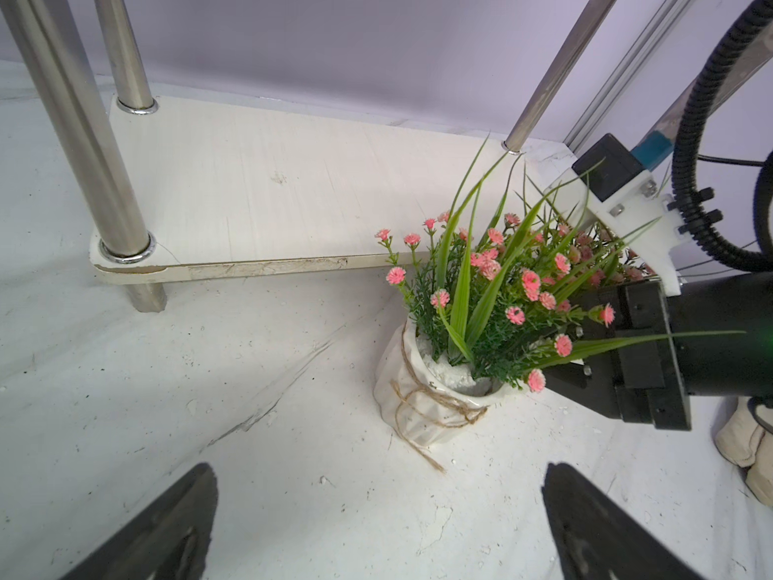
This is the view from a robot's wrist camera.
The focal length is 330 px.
With respect to the fingers, the pink plant seen at (515, 315) is located on the right.
The TCP must translate sideways to align with the twine, by 39 mm right.
The twine lies ahead of the gripper tips, along the gripper axis, by 105 mm.
